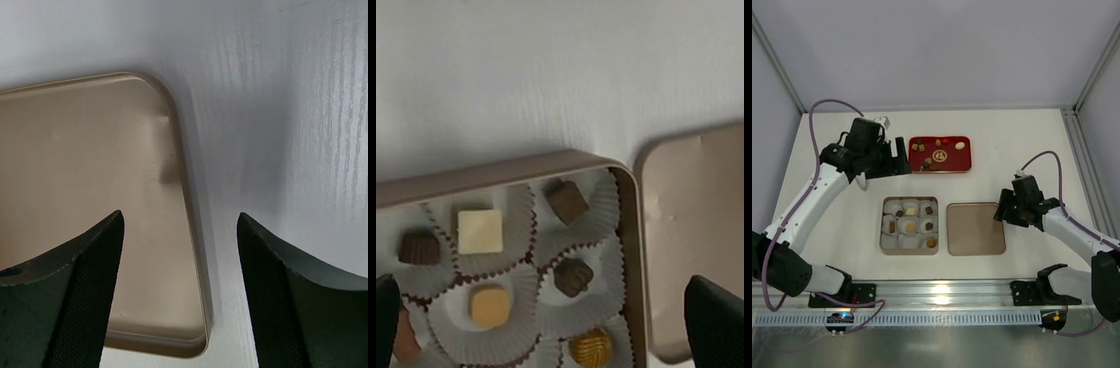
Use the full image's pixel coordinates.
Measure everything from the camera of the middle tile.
**Question:** What would you say the width of the chocolate near (x=489, y=306) is?
**Answer:** approx. 28 millimetres

**Question:** Camera-to-chocolate near (x=489, y=306) range?
**Answer:** approx. 349 millimetres

